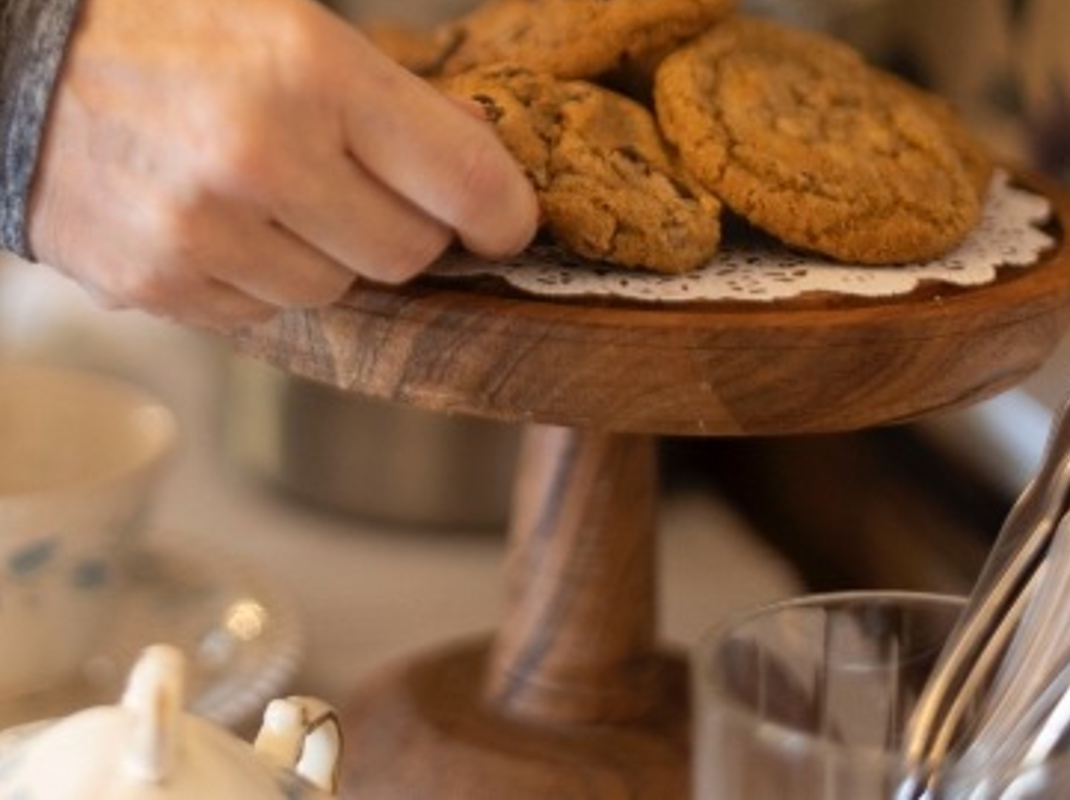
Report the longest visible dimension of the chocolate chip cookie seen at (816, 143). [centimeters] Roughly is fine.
9 cm
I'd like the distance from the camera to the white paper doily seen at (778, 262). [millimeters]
848 mm
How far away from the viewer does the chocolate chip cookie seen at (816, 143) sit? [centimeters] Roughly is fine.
86 cm
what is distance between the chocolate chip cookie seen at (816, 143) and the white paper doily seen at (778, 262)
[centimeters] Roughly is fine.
3 cm
